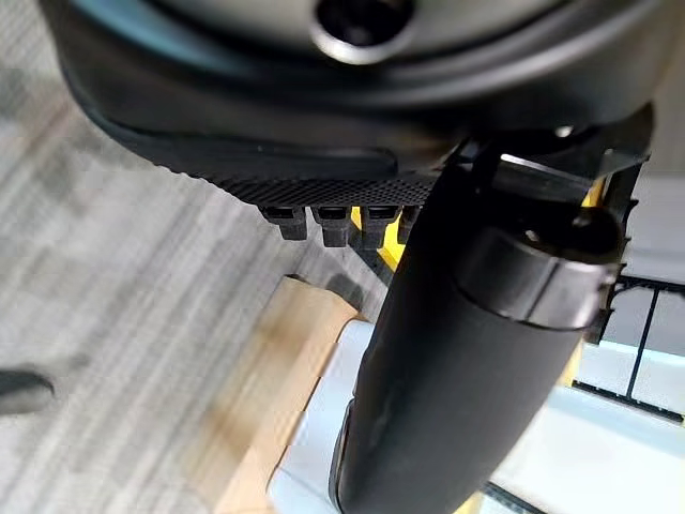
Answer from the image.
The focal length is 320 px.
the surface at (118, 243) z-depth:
59.7 centimetres
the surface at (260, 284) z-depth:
85.0 centimetres
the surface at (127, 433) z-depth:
67.8 centimetres
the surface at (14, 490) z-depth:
54.9 centimetres
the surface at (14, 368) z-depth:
52.5 centimetres
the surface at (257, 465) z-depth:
73.2 centimetres
